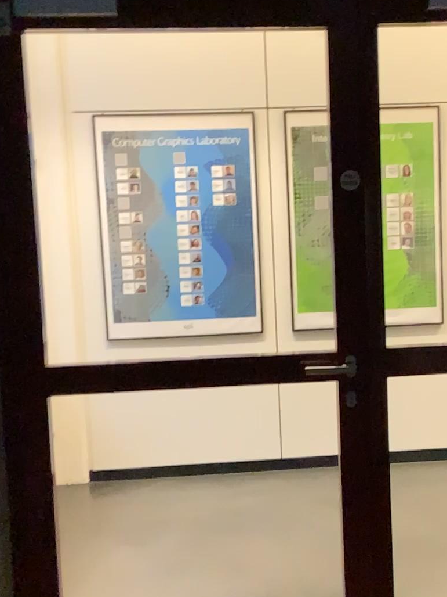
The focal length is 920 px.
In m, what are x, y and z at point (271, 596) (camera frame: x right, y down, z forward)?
(0.19, 1.19, 3.66)

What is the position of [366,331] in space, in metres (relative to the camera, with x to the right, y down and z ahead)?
(0.43, 0.10, 2.75)

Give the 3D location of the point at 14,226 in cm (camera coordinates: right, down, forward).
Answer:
(-60, -21, 272)

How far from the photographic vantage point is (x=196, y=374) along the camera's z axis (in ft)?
9.15

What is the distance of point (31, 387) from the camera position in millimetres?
2710

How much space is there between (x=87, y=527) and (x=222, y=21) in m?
2.90

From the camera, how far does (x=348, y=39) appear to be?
2.66 meters

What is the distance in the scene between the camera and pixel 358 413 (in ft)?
9.13

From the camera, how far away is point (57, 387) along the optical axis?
2.74 m

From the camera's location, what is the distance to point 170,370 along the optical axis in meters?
2.79

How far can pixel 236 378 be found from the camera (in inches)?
110

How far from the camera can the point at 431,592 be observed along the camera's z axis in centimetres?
362

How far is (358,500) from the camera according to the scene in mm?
2790
